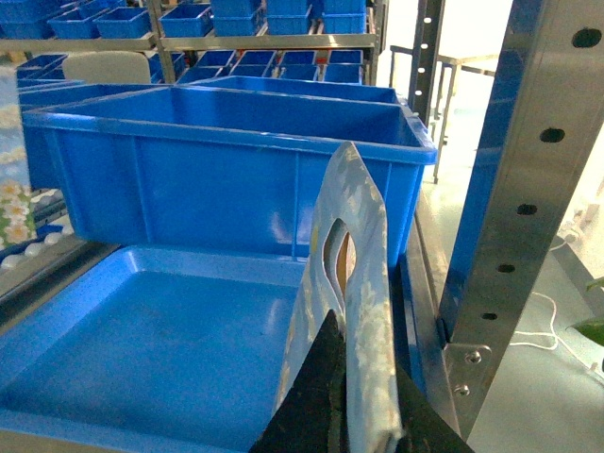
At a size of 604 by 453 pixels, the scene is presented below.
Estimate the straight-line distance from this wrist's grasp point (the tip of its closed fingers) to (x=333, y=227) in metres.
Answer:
0.034

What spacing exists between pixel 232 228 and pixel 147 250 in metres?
0.115

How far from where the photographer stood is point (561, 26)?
0.618 feet

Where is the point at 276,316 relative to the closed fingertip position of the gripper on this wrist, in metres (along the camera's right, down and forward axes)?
(-0.046, 0.064, 0.305)

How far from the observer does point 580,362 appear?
4.018 feet

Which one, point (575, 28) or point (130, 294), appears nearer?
point (575, 28)

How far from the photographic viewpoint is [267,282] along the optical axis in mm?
458

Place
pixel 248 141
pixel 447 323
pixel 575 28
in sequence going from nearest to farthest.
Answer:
1. pixel 575 28
2. pixel 447 323
3. pixel 248 141

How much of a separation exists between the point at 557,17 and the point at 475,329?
0.736 feet

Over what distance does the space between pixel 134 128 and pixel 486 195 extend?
36.1cm

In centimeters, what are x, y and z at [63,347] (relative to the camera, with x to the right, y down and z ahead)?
(-23.6, 10.6, 35.8)

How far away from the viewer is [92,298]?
0.415 meters

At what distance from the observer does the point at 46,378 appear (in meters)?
0.325

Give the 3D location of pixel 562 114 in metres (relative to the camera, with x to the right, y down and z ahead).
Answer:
(0.139, -0.068, 0.209)

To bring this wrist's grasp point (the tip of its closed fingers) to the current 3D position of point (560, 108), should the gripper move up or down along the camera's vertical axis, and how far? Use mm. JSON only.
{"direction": "up", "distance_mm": 94}

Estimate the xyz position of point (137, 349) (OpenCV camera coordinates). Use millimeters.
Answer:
(-166, 108, 359)

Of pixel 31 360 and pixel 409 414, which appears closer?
pixel 409 414

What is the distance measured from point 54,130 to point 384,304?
19.48 inches

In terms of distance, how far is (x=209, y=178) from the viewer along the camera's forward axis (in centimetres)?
43.3

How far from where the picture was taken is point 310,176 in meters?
0.412

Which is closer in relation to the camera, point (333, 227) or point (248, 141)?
point (333, 227)

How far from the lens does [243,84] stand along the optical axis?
974 mm

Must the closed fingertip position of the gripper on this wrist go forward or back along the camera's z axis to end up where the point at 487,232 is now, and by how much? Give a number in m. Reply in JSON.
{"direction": "forward", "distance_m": 0.157}

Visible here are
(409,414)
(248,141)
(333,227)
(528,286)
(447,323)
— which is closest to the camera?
(409,414)

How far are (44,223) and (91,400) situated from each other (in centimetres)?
52.0

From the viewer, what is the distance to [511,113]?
0.707 ft

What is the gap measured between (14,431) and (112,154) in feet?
0.961
